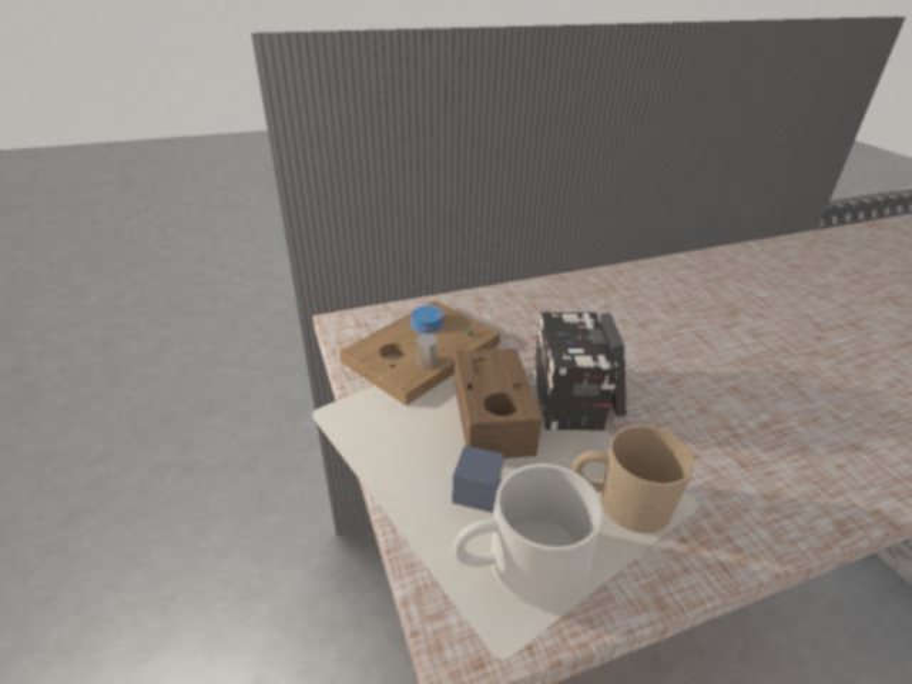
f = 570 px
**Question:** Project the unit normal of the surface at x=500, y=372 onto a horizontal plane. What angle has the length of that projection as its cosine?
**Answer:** About 90°

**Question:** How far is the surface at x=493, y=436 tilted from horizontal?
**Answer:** About 90°

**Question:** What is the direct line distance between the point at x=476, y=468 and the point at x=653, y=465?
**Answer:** About 182mm

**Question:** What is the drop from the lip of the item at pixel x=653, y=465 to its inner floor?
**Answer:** About 70mm

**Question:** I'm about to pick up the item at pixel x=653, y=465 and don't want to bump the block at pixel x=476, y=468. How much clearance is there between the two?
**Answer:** About 67mm

